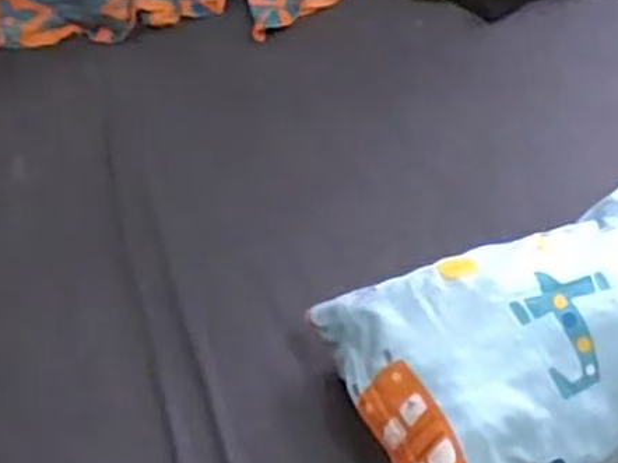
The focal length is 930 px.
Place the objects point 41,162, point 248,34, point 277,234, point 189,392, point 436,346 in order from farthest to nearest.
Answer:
point 248,34
point 41,162
point 277,234
point 189,392
point 436,346

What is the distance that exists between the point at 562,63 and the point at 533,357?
0.493 metres

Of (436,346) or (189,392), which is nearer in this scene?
(436,346)

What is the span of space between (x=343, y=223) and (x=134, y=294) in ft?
0.769

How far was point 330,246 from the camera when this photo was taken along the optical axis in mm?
1013

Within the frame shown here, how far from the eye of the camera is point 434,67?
116.6 centimetres

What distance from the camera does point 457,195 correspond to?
104.3 cm

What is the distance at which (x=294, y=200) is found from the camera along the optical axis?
1.053 meters

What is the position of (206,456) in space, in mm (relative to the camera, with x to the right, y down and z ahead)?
(-93, 206, 872)

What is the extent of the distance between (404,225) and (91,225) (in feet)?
1.141

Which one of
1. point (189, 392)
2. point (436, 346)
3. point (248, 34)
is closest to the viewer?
point (436, 346)

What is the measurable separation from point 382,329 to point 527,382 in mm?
137

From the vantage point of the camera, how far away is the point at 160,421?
0.900 metres

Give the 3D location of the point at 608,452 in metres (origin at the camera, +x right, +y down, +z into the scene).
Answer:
(0.257, 0.189, 0.791)

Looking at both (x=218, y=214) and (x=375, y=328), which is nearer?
(x=375, y=328)

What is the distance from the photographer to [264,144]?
3.648 ft

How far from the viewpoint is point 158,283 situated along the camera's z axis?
0.993 meters

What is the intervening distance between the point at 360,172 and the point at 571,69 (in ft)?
0.998

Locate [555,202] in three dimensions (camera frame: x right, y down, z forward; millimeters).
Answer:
(274, -32, 1021)

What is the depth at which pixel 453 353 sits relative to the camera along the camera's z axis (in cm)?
79.6

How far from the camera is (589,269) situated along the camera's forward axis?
0.822m

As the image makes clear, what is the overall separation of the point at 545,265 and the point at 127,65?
2.175 ft

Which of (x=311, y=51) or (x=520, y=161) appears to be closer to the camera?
(x=520, y=161)
